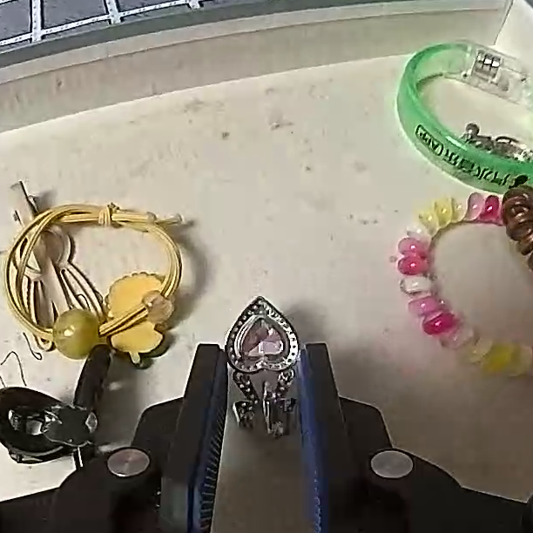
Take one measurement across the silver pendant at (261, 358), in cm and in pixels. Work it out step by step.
True size ~ 3.0 cm
Edge pixels: (258, 414), (265, 300)
Apparent size = sqrt((265 - 258)**2 + (414 - 300)**2) = 114 px
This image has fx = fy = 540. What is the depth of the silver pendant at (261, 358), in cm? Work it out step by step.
Distance from the camera = focal length * true size / apparent size = 540 * 3.0 / 114 = 14.2 cm
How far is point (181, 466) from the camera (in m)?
0.08
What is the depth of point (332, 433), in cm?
8.9
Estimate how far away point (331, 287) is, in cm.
15.5
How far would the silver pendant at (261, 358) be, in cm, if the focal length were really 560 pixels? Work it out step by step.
Distance from the camera = focal length * true size / apparent size = 560 * 3.0 / 114 = 14.7 cm
